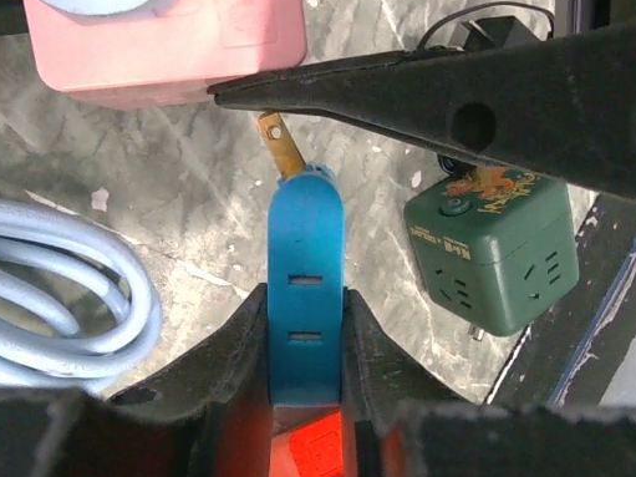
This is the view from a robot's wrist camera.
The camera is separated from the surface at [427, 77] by 9.1 centimeters.
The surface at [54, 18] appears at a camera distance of 11.3 centimeters.
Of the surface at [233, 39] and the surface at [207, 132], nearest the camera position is the surface at [233, 39].
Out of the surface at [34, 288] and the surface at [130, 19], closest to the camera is the surface at [130, 19].
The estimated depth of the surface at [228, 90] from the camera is 12.8 centimeters.
